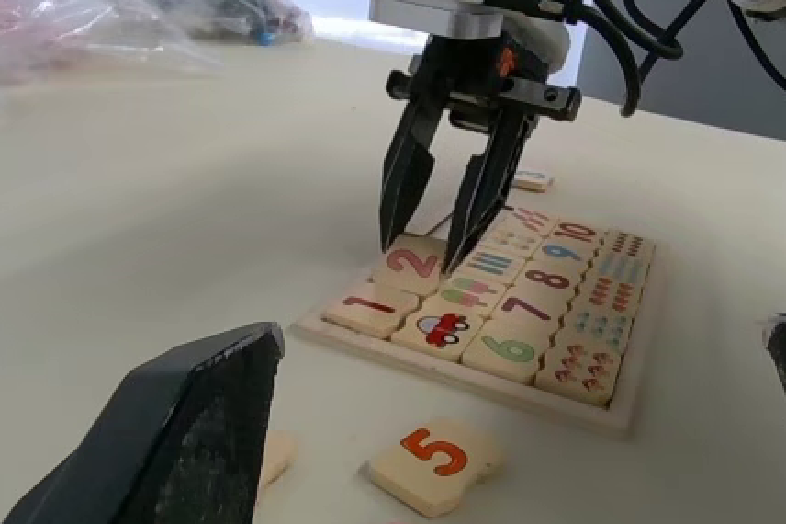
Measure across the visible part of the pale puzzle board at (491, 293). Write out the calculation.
True size ≈ 12.8 cm
Opposite edges: (380, 259), (650, 342)
Apparent size = √((650 − 380)² + (342 − 259)²) = 282 px
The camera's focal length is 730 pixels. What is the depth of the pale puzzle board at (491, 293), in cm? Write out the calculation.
Depth = focal length × true size ÷ apparent size = 730 × 12.8 ÷ 282 = 33.1 cm
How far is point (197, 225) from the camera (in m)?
0.359
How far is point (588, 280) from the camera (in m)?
0.356
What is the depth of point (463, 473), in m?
0.218
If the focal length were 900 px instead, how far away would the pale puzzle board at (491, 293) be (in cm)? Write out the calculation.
Depth = focal length × true size ÷ apparent size = 900 × 12.8 ÷ 282 = 40.9 cm
